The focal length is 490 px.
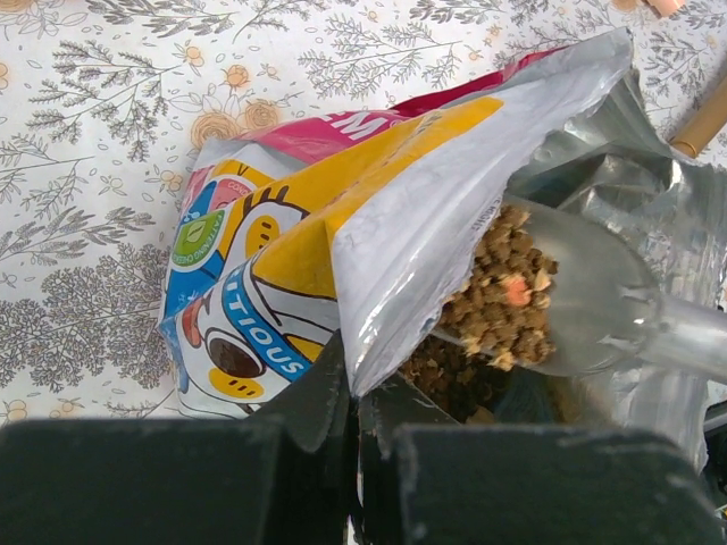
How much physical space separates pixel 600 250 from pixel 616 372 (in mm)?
51

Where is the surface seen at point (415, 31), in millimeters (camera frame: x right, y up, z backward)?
(50, 232, -470)

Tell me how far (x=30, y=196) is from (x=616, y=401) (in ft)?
1.274

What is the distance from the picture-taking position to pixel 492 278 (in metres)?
0.169

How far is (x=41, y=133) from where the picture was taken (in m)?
0.356

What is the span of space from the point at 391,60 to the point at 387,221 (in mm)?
392

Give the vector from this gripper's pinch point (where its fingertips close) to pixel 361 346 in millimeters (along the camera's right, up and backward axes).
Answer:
(2, 5, 47)

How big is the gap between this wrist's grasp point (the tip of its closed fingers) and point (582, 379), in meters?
0.103

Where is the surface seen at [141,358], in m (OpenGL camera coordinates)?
(-0.162, -0.063, -0.355)

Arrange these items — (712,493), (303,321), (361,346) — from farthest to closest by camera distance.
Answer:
1. (712,493)
2. (303,321)
3. (361,346)

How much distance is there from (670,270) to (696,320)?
0.023 metres

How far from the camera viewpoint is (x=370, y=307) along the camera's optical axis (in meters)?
0.104

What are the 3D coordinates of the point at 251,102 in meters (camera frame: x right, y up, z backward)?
(-0.094, 0.142, -0.409)

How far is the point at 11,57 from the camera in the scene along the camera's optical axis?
0.358 meters

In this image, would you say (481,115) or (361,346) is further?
(481,115)

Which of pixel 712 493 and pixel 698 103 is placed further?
pixel 698 103

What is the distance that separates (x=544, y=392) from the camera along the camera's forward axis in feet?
0.680

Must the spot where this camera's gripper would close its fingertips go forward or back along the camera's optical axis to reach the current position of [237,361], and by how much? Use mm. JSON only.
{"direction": "forward", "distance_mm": 35}

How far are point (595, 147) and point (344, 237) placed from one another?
0.374 feet

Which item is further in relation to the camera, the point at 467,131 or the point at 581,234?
the point at 581,234

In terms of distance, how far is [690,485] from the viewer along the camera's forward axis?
3.1 cm

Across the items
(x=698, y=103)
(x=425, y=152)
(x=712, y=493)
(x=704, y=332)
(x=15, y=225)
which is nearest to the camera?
(x=425, y=152)

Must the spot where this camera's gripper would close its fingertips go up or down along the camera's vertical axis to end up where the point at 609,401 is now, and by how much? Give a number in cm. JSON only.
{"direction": "down", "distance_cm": 3.1}

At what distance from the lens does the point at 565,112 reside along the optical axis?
131 millimetres

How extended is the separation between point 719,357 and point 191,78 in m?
0.396

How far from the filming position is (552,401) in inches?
8.02

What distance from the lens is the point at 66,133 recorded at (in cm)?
36.1
